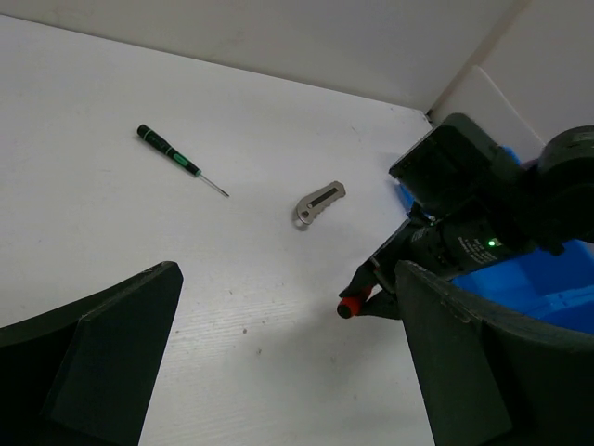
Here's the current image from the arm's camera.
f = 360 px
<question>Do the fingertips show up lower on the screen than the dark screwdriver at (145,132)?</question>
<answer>yes</answer>
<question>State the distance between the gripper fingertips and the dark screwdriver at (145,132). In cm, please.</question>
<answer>40.1 centimeters</answer>
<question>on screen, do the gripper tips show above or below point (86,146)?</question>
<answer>below</answer>
